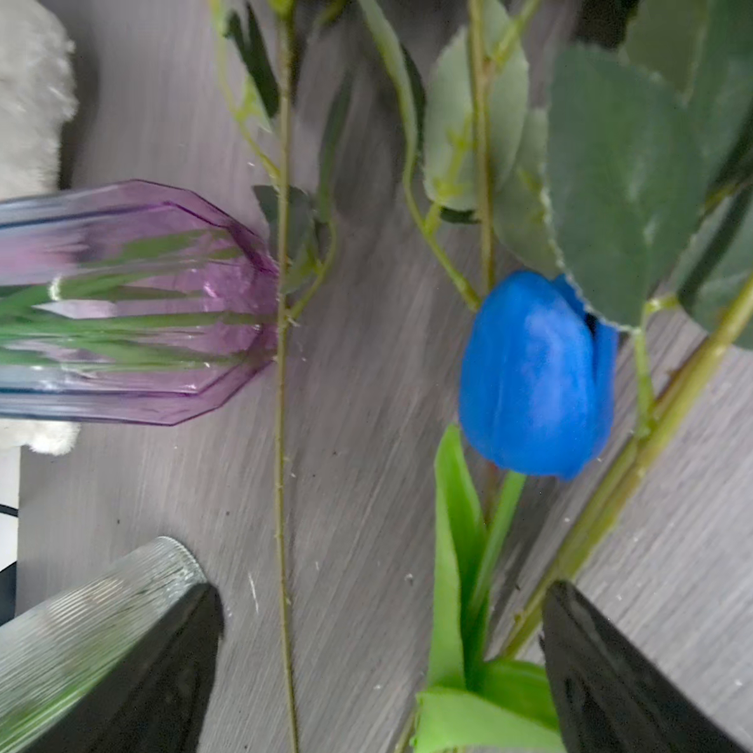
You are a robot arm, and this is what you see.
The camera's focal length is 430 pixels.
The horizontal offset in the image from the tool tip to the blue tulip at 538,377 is 3.3 centimeters to the right.
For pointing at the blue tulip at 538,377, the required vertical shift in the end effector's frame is up.
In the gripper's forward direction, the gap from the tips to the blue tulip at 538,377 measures 1.4 centimeters.
